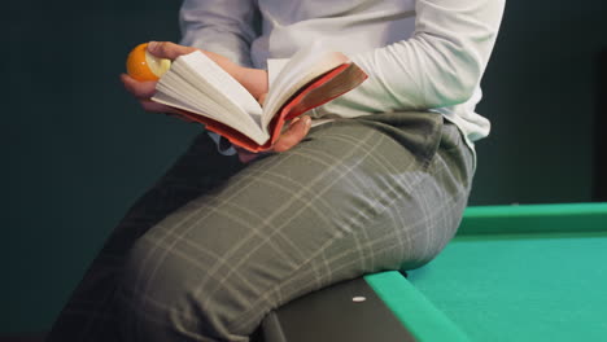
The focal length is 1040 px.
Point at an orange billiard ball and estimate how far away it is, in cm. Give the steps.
Pixel: (145, 64)
Edges: (127, 57), (165, 71)
Apparent size = √((165 − 127)² + (71 − 57)²) = 40 px
Real size ≈ 5.6 cm
Distance from the camera = focal length × real size / apparent size = 1040 × 5.6 / 40 = 145.6 cm
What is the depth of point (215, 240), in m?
1.200
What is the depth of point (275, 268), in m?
1.205
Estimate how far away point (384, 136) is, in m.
1.359
